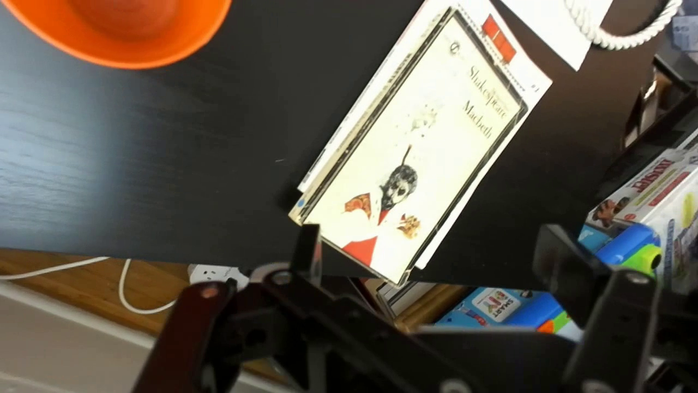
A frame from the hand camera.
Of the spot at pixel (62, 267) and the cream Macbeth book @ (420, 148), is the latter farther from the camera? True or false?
false
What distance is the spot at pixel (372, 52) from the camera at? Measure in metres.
I'd estimate 0.275 metres.
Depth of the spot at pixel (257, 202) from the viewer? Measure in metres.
Roughly 0.269 metres from the viewpoint.
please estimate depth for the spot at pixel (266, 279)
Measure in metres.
It's 0.114 metres away.
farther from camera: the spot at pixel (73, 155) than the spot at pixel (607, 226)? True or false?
false
